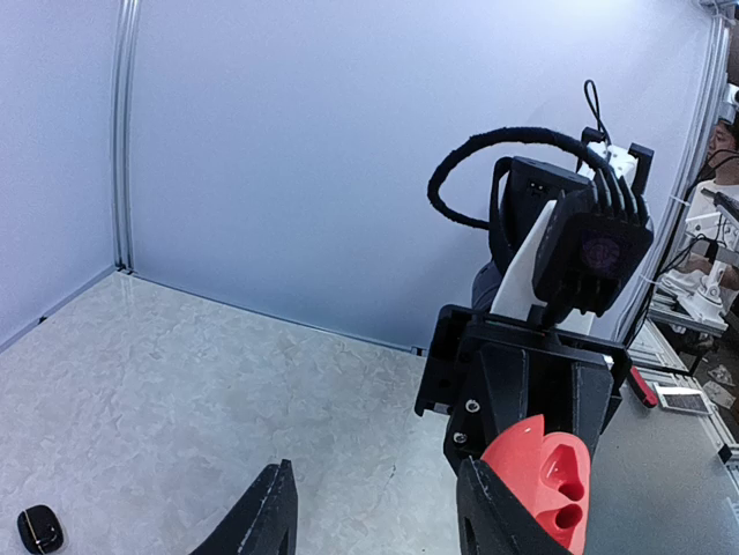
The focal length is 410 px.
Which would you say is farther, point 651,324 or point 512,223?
point 651,324

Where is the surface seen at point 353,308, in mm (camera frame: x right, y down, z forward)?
(-31, 54, 744)

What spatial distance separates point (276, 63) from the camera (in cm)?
58.5

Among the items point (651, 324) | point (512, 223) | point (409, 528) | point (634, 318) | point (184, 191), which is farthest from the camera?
point (651, 324)

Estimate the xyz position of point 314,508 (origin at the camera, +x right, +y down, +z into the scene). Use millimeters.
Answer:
(-60, 245, 387)

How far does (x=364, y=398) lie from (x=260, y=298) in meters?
0.321

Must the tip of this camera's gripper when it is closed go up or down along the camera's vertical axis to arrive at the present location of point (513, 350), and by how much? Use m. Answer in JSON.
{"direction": "up", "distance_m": 0.021}

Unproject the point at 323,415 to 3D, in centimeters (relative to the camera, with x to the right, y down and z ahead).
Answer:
(-6.1, 18.0, 51.3)

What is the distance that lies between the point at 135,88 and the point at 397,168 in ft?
1.722

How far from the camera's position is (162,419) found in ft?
1.459

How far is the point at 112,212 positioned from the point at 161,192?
0.420 feet

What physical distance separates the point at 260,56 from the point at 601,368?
650 mm

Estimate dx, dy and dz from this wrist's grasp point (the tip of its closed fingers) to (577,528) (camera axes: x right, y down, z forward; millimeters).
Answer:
(61, 25, 2)

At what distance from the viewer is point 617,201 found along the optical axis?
0.119m

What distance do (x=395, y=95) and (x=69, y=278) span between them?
0.667m

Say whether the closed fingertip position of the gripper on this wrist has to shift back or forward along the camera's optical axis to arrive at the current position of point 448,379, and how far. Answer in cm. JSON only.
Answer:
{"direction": "forward", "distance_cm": 9.0}

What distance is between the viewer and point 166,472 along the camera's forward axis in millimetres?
379

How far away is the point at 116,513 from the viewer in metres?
0.313

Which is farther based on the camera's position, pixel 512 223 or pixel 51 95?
pixel 51 95

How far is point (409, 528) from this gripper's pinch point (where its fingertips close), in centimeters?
36.2

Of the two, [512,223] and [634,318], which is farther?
[634,318]

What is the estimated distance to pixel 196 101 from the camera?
0.628m

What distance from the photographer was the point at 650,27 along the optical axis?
1.492 feet

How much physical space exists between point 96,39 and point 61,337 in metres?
0.513

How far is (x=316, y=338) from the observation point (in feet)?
2.181

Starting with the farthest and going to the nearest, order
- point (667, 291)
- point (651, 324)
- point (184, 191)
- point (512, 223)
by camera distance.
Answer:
point (667, 291) > point (651, 324) > point (184, 191) > point (512, 223)

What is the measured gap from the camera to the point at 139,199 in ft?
2.382
